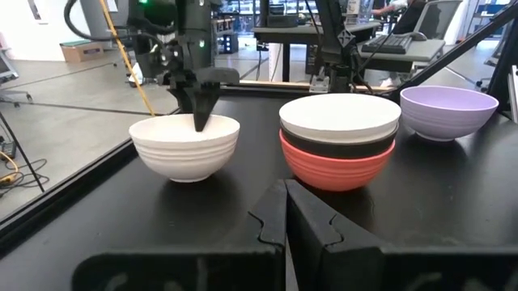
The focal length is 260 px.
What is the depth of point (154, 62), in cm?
37.3
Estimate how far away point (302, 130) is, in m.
0.31
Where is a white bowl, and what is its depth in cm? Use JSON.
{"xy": [335, 118], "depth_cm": 38.4}
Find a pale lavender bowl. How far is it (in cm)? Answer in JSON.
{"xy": [445, 111], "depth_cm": 42.7}
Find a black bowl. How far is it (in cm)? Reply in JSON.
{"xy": [369, 149], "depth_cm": 29.7}
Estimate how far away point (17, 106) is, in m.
3.48
